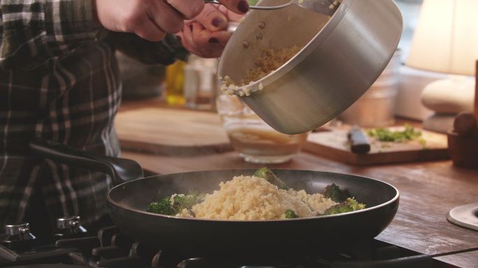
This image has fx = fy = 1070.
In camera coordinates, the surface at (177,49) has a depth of 1.49 meters.
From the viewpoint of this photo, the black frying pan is 1.01 meters away.
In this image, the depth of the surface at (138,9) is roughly 1.11 meters.
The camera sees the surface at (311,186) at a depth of 1.21 meters.
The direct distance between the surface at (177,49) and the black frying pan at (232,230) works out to 0.53 meters.
